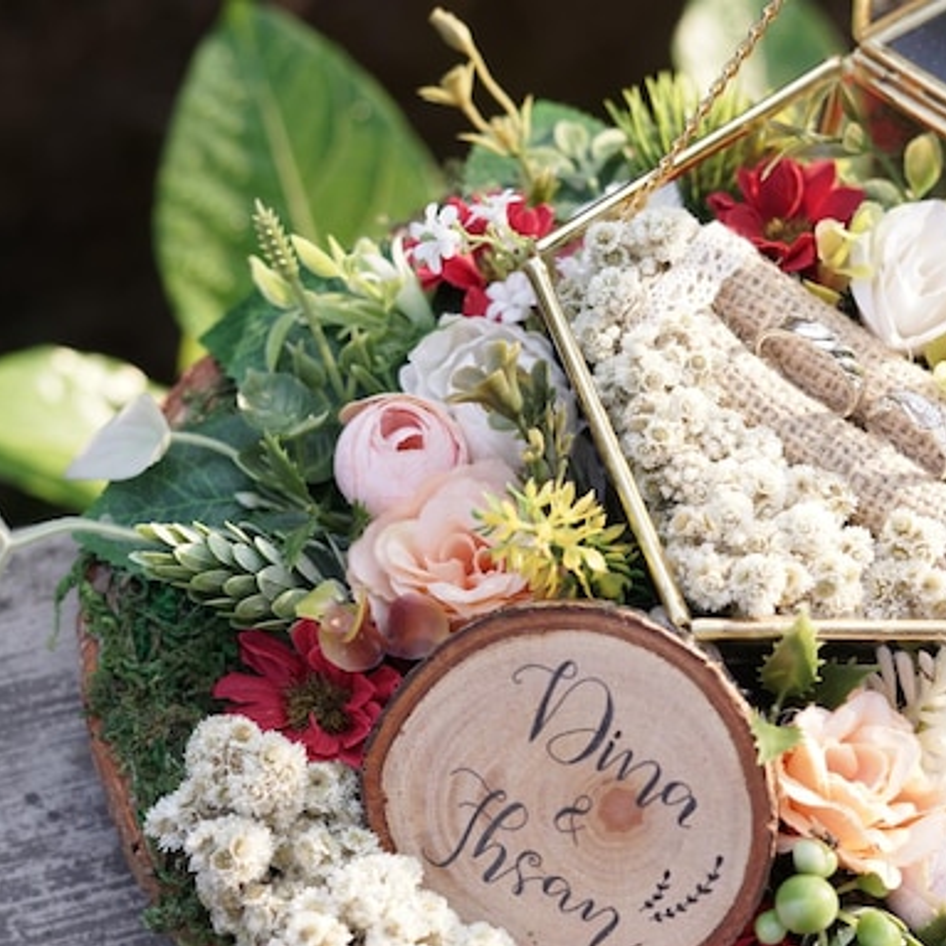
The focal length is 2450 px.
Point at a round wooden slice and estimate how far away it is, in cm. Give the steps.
Location: (581, 791)
Opposite edges: (413, 673), (749, 915)
Size in the image = √((749 - 413)² + (915 - 673)²) = 414 px
Physical size ≈ 6.7 cm
Distance = focal length × physical size / size in the image = 2450 × 6.7 / 414 = 39.6 cm
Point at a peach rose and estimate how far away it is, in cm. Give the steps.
Location: (858, 784)
Opposite edges: (838, 707), (887, 887)
Size in the image = √((887 - 838)² + (887 - 707)²) = 187 px
Physical size ≈ 3.0 cm
Distance = focal length × physical size / size in the image = 2450 × 3.0 / 187 = 39.3 cm
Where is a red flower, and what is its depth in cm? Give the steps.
Location: (307, 692)
Opposite edges: (230, 673), (374, 722)
Size in the image = √((374 - 230)² + (722 - 673)²) = 152 px
Physical size ≈ 2.6 cm
Distance = focal length × physical size / size in the image = 2450 × 2.6 / 152 = 41.9 cm
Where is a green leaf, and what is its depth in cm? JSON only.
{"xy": [30, 418], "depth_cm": 55.0}
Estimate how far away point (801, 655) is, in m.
0.391
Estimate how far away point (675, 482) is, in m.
0.405
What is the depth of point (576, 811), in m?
0.397
